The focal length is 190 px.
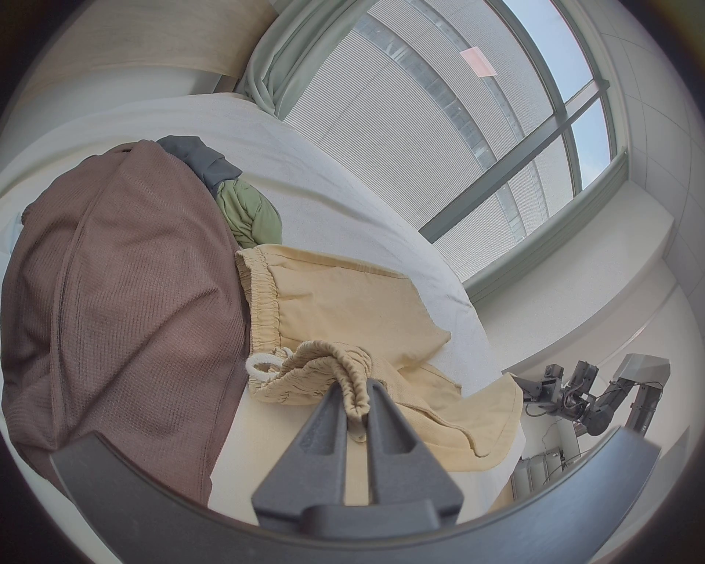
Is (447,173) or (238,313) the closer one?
(238,313)

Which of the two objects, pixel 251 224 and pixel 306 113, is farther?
pixel 306 113

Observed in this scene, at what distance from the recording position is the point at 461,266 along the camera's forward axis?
1681 millimetres

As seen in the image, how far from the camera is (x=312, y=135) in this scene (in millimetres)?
951

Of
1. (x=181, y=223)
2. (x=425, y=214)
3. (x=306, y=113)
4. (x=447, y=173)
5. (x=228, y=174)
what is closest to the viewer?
(x=181, y=223)

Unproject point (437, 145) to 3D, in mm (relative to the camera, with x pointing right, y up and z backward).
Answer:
(566, 910, -1027)

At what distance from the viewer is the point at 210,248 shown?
0.556 ft

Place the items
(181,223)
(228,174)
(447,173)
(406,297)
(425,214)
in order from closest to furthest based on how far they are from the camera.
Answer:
1. (181,223)
2. (228,174)
3. (406,297)
4. (447,173)
5. (425,214)

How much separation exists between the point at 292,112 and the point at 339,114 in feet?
0.90

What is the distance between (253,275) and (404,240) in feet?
2.52

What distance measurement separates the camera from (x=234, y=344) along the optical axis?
0.15 m

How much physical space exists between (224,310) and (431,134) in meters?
1.42

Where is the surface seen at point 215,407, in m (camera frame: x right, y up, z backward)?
(-0.113, -0.103, -0.118)

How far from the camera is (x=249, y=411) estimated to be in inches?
5.56

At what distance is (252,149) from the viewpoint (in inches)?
15.77

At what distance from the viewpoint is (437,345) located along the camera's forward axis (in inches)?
15.08

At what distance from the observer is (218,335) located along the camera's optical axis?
14.2cm

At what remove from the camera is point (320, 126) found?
917 mm

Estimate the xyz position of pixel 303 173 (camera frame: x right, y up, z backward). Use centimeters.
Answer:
(-14.8, 33.1, -51.8)

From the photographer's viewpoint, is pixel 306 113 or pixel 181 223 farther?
pixel 306 113

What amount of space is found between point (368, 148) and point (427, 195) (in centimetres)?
56.6

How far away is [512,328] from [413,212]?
1.52m

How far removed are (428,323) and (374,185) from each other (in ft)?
3.58
